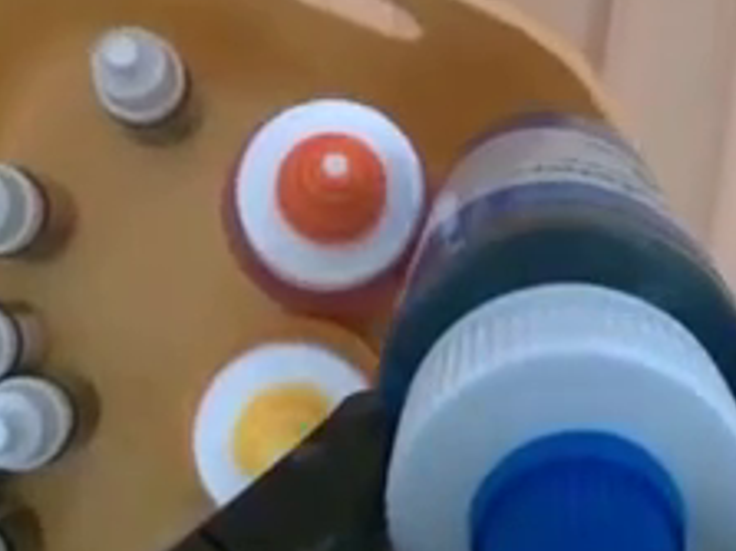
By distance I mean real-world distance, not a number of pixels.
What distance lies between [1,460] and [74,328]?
4.5 centimetres

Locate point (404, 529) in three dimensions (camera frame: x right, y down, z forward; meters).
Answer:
(0.003, 0.019, 0.080)

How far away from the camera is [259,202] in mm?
154

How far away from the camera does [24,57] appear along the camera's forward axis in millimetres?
240

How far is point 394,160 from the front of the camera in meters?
0.152

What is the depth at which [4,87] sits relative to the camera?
0.795ft

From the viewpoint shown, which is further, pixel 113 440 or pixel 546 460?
pixel 113 440

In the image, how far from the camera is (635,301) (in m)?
0.085

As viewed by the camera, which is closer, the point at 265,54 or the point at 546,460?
the point at 546,460

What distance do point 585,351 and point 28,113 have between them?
0.650 ft

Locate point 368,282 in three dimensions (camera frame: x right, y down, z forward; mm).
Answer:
(0, 1, 156)

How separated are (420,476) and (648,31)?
8.00 inches

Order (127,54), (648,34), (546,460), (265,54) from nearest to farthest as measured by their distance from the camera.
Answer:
(546,460)
(127,54)
(265,54)
(648,34)

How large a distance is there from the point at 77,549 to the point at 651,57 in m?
0.176

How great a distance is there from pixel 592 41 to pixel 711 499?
0.195 metres

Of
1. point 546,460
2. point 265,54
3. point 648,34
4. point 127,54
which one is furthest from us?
point 648,34

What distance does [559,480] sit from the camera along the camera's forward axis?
7.2cm

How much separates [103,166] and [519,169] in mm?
152

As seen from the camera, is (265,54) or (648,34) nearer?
(265,54)

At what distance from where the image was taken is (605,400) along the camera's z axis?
76mm

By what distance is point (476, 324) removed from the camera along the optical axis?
0.085m

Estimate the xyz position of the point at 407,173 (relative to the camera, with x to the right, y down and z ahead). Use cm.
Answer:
(0.6, -1.5, 15.2)

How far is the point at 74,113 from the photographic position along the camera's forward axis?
248 millimetres
